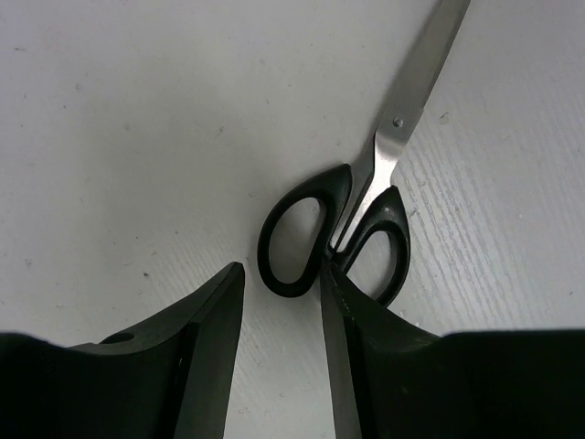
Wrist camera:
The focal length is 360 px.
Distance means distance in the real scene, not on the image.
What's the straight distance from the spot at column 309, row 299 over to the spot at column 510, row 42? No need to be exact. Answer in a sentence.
Going straight from the spot at column 309, row 299 to the spot at column 510, row 42 covers 13 centimeters.

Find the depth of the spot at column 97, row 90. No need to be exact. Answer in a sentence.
The range from the camera to the spot at column 97, row 90 is 15 centimeters.

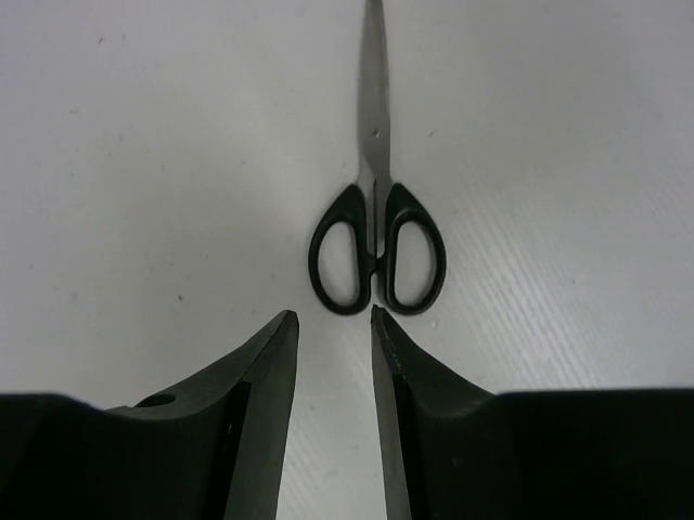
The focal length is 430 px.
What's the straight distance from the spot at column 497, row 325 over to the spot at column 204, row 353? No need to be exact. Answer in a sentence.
Going straight from the spot at column 497, row 325 to the spot at column 204, row 353 covers 14 centimeters.

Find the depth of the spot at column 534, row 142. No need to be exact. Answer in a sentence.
The range from the camera to the spot at column 534, row 142 is 20 centimeters.

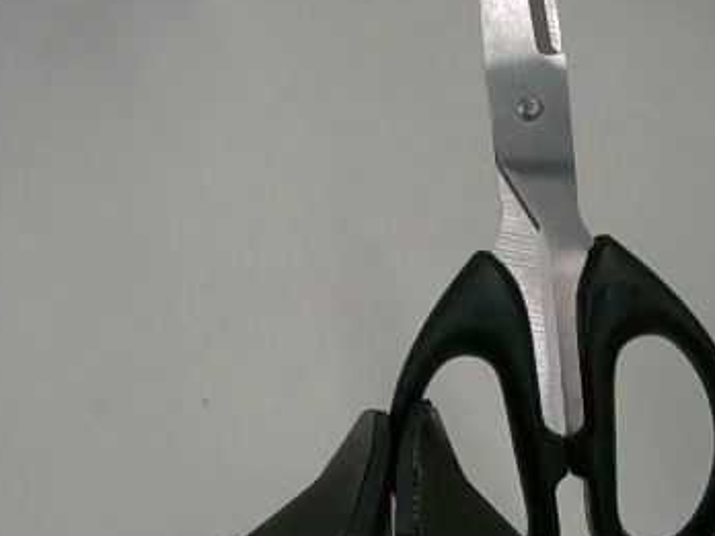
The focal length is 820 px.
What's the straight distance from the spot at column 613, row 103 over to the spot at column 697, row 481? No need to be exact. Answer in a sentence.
Going straight from the spot at column 613, row 103 to the spot at column 697, row 481 covers 20 centimeters.

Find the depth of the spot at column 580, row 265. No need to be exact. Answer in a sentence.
The range from the camera to the spot at column 580, row 265 is 14 centimeters.

